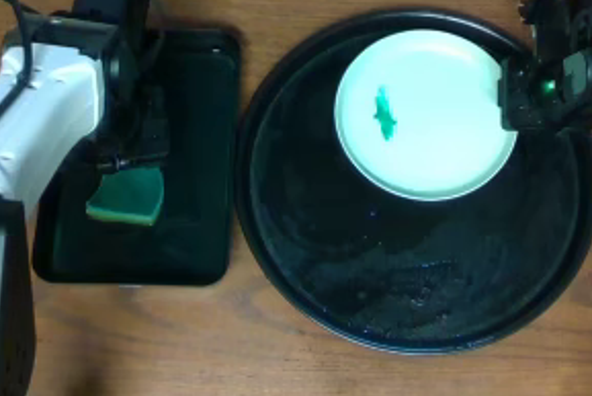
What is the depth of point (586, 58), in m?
0.692
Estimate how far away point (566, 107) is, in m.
0.808
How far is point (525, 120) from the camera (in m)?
0.848
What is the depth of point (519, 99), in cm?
84.8
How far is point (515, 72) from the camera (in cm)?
84.9
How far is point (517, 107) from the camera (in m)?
0.847
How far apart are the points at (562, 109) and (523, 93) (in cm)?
4.5
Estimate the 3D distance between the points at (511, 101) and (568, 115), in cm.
5.3
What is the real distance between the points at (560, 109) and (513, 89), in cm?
4.9
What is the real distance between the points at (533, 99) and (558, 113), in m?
0.030
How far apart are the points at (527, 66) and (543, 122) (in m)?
0.053
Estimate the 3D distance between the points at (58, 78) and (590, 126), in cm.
50.3
